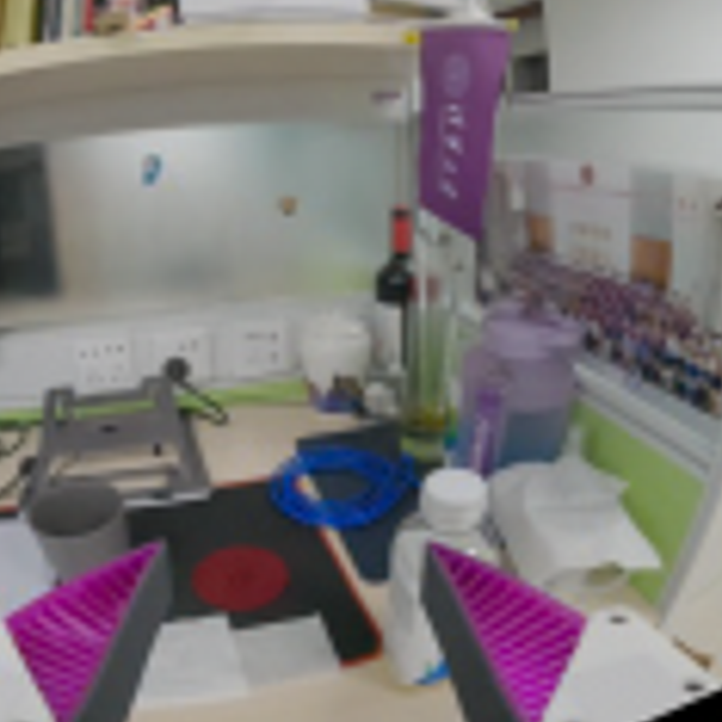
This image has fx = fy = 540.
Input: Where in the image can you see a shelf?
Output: column 27, row 70
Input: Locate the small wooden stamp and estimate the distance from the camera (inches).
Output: I don't see a small wooden stamp.
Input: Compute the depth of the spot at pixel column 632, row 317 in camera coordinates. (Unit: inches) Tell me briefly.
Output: The depth is 16.5 inches.
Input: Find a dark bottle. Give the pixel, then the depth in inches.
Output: column 398, row 317, 30.1 inches
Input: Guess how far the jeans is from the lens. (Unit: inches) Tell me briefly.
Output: I can't spot any jeans.
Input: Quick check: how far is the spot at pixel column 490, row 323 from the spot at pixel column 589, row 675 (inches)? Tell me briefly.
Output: It comes to 16.6 inches.
